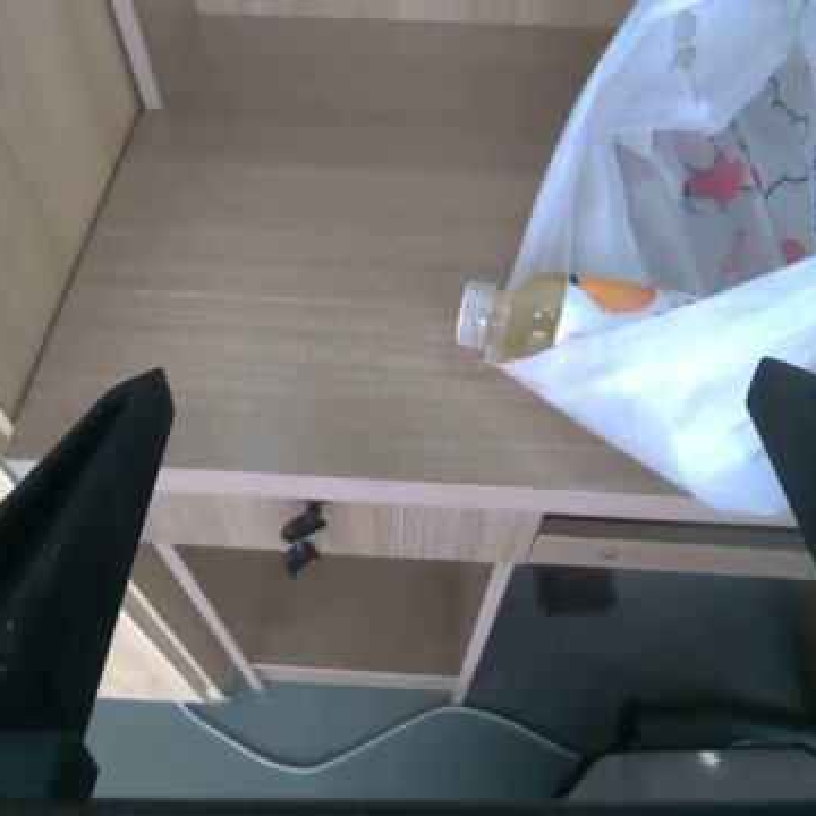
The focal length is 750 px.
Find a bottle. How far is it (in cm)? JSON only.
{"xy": [515, 325], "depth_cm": 41.4}
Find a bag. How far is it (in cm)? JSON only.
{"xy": [728, 189], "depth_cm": 52.6}
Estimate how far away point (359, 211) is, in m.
0.524
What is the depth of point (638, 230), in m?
0.495
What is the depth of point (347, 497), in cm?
42.2
